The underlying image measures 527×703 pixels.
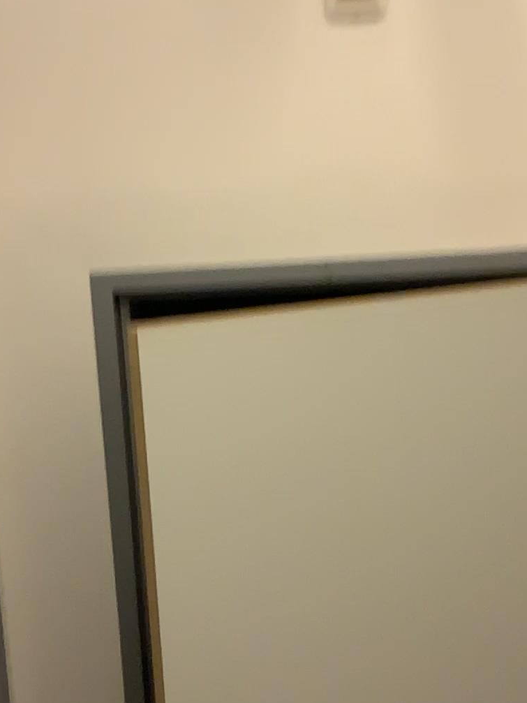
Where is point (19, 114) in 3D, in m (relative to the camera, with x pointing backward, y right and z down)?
(-1.63, -0.36, -0.35)

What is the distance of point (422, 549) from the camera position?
1.50m

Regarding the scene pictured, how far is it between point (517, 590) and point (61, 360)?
29.8 inches

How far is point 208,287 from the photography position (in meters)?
1.39

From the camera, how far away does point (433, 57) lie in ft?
5.31

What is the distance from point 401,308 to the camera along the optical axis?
1.43 metres

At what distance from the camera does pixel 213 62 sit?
162cm

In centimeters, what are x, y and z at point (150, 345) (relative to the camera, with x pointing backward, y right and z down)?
(-133, -14, -1)

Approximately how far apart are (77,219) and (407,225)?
49cm

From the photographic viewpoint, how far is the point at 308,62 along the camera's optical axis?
63.7 inches

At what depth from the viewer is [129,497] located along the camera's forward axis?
1618 millimetres

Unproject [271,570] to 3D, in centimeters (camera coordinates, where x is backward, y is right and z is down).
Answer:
(-141, 1, 28)

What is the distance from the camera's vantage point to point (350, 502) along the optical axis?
4.73 feet

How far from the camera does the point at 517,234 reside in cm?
166
